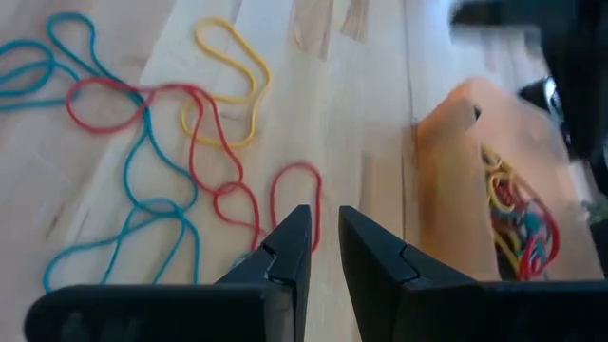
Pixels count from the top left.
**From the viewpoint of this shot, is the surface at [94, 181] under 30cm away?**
yes

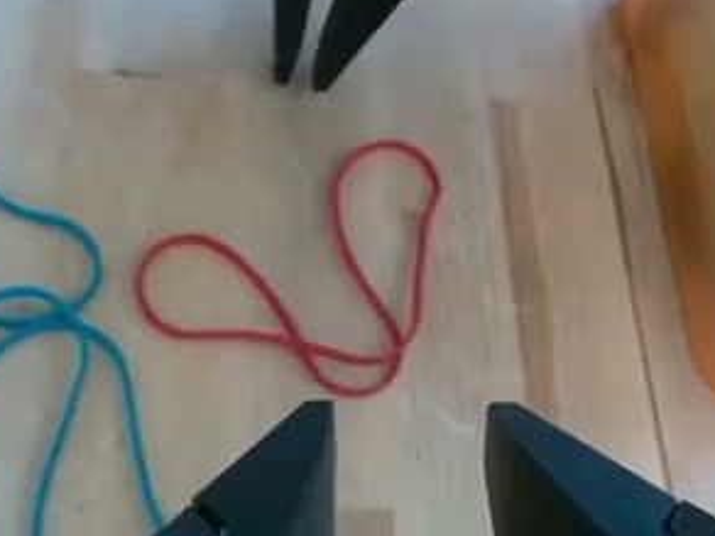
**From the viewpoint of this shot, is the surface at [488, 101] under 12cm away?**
no

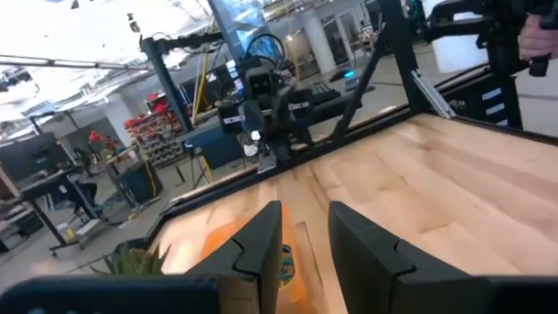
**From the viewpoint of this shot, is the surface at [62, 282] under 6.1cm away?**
yes

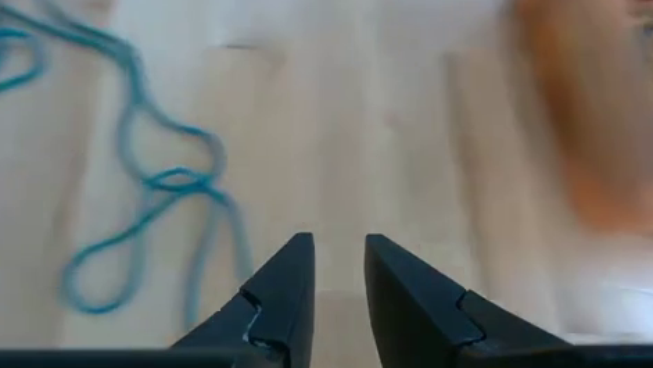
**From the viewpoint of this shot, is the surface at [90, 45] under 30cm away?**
yes

